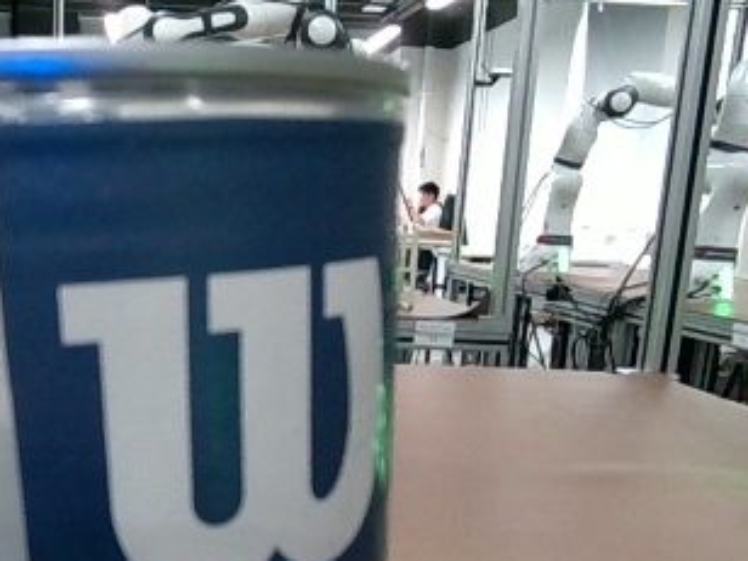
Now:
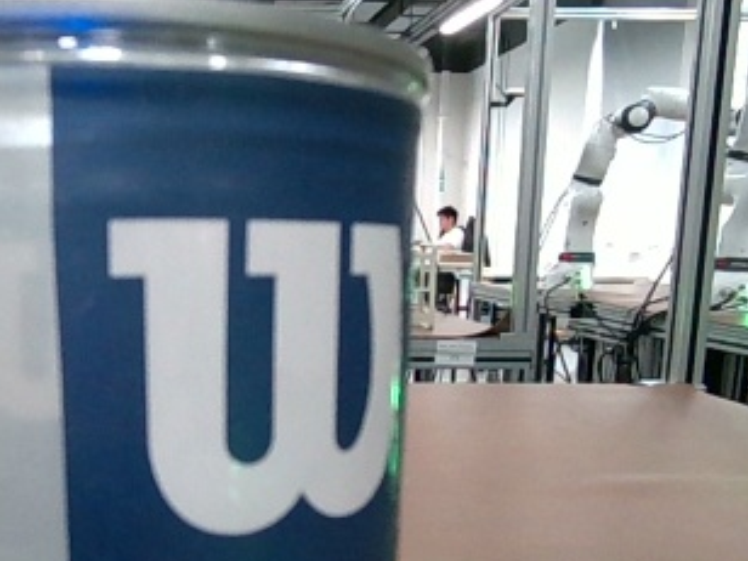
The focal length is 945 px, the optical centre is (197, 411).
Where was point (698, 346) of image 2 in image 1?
[673, 335]
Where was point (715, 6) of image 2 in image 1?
out of view
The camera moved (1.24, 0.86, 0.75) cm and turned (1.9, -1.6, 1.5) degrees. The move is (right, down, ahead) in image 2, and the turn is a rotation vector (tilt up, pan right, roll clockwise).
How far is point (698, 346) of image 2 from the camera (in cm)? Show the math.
In image 1: (673, 335)
Lens distortion: small
With the camera's turn undone = (673, 335) rotated by (-1.9, 1.6, -1.5) degrees = (704, 353)
Parallax in y = 353 − 346 = 7 px, too small to triangulate
Depth ≈ 119.9 cm
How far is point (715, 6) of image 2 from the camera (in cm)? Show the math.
In image 1: out of view, so can't triangulate
Depth ≈ 111.1 cm
